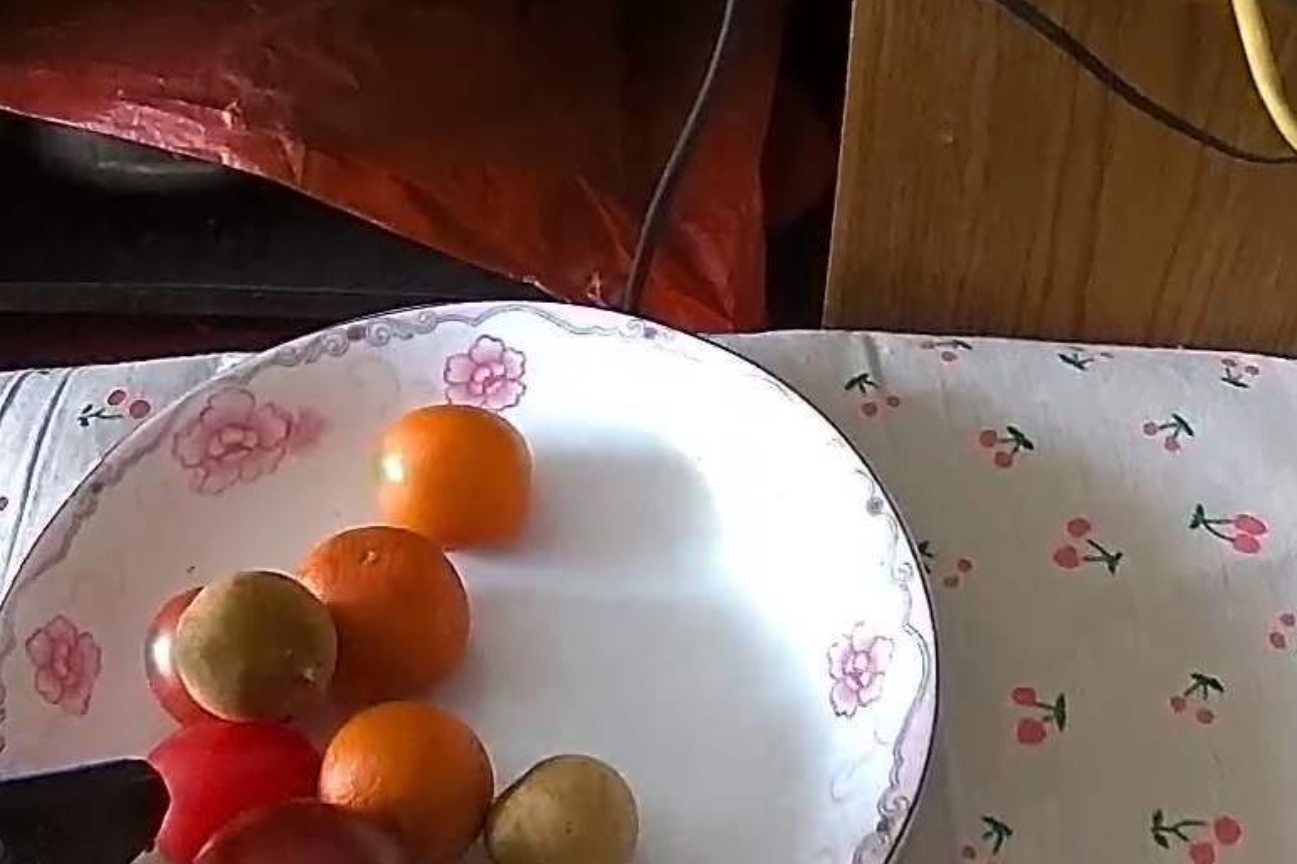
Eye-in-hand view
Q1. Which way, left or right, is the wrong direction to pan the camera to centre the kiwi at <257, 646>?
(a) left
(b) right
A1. b

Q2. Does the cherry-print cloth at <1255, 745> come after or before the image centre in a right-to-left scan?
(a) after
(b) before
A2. b

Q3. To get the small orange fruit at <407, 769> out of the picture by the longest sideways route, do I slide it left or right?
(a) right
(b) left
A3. a

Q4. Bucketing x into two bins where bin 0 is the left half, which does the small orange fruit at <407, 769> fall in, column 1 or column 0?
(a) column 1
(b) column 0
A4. b

